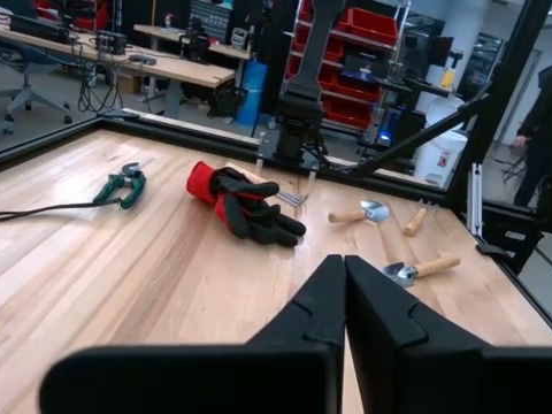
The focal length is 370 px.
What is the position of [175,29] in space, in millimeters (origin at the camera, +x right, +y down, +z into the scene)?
(-1203, -2145, 4621)

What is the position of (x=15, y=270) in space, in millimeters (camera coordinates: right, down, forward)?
(-230, 57, 351)

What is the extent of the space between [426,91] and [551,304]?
2.505m

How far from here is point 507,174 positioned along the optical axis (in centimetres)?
472.9

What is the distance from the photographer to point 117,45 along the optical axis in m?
2.041

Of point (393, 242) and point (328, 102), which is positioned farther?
point (328, 102)

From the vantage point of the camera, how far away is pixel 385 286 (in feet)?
0.261

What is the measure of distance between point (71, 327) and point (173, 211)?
0.730 ft

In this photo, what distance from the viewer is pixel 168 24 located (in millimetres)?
4645

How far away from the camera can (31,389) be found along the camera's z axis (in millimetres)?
254

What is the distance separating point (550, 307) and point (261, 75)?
3.741 m

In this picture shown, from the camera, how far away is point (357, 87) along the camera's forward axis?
4.674 meters

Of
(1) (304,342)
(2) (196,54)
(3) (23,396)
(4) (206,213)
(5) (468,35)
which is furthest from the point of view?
(5) (468,35)

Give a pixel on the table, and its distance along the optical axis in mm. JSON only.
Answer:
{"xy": [446, 301], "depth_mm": 442}

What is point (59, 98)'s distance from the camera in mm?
3540

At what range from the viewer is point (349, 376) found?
0.309 metres

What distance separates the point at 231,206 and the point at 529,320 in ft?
1.326

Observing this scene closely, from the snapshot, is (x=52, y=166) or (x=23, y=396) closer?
(x=23, y=396)
